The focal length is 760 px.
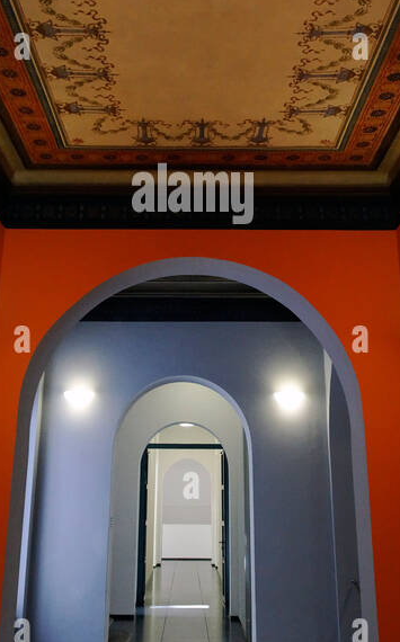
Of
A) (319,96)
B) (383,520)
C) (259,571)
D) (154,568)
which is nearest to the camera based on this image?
(319,96)

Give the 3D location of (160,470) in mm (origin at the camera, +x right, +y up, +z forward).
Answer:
(-1056, -3867, 20717)

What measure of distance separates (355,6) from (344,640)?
5425 millimetres

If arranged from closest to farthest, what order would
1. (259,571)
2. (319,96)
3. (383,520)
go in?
(319,96) < (383,520) < (259,571)

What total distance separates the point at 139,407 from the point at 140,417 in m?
0.16

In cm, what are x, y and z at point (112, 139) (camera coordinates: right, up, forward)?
(-50, 104, 424)

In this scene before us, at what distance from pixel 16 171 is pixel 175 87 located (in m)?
1.47

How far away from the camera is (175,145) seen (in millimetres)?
4313

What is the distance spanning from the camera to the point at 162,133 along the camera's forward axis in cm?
414

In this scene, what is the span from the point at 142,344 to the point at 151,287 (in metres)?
0.54

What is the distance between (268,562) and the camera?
6.84m

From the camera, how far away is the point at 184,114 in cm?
392

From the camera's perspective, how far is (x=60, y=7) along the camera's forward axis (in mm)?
3034

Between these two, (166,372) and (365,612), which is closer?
(365,612)

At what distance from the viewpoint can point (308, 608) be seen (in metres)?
6.78

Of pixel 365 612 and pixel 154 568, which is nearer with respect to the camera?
pixel 365 612

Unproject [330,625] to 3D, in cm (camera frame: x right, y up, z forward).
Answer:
(110, -255, 678)

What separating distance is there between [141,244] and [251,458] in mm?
2985

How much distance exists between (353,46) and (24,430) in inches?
113

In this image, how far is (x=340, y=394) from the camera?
6931 mm

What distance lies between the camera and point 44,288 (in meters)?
4.65

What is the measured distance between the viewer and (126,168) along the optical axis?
4615 mm

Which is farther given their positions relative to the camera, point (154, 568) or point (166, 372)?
point (154, 568)
